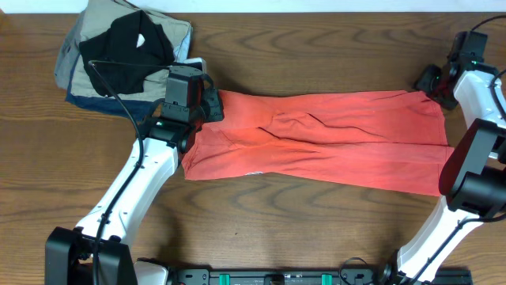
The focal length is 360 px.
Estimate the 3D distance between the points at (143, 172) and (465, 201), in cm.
47.2
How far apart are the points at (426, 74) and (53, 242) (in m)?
0.820
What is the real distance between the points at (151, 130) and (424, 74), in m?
0.648
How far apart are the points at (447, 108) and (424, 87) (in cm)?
7.9
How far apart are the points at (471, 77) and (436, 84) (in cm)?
17.7
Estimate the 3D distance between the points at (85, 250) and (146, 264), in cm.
24.9
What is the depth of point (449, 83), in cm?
70.7
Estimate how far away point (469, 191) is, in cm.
52.1
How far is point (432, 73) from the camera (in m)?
0.848
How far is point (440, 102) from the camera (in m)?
0.852
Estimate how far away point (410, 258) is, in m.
0.650
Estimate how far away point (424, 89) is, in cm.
85.3
